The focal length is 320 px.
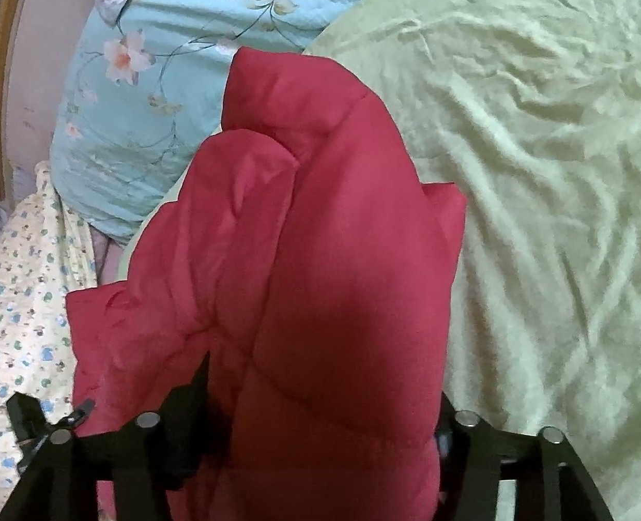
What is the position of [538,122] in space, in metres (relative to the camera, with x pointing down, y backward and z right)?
(-0.077, -0.133, 0.121)

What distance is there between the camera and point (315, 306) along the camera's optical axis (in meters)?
0.08

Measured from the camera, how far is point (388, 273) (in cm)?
7.8

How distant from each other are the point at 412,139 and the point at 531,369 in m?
0.17

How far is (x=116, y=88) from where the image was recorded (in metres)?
0.42

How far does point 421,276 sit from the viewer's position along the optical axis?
0.08m

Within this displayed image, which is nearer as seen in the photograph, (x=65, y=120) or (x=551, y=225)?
(x=551, y=225)

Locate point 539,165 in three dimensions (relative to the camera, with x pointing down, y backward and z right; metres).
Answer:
(-0.048, -0.127, 0.110)

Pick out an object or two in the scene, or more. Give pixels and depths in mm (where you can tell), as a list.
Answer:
- yellow printed blanket (12, 333)
- jacket (337, 256): 81 mm
- green sheet (580, 178)

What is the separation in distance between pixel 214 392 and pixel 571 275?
0.14m

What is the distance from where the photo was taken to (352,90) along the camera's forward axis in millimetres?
117

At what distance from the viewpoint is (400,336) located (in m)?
0.07

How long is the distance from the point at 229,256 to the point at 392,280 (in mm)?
59

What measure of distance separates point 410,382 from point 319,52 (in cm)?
42.5

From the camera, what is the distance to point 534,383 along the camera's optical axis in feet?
0.30

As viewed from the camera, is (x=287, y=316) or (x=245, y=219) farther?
(x=245, y=219)

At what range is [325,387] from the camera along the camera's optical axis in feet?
0.24

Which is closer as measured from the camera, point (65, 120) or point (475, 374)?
point (475, 374)
